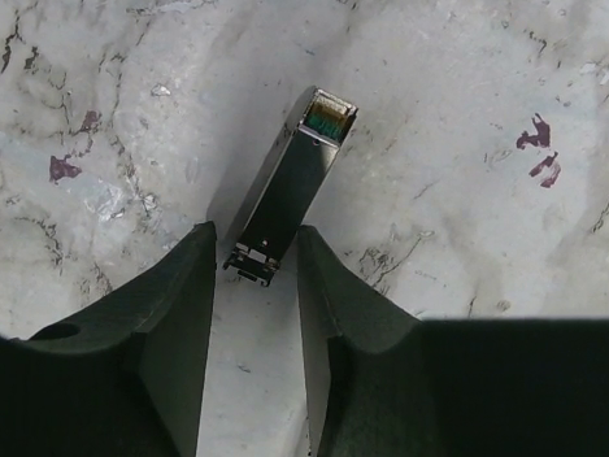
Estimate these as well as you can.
What gripper opening do I need for the plug? Tell me briefly.

The plug measures 0.7 inches across.

